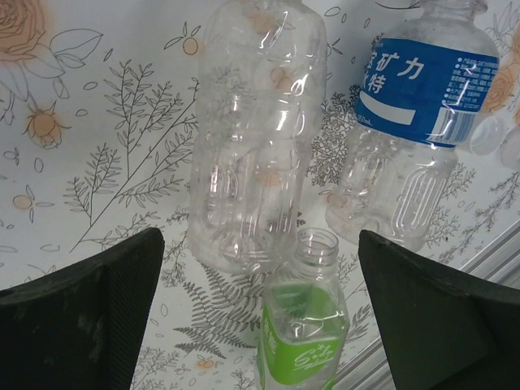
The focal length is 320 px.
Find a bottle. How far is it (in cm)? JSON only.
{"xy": [431, 73], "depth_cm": 15.2}
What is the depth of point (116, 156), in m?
0.187
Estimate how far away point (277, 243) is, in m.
0.242
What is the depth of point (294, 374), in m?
0.220
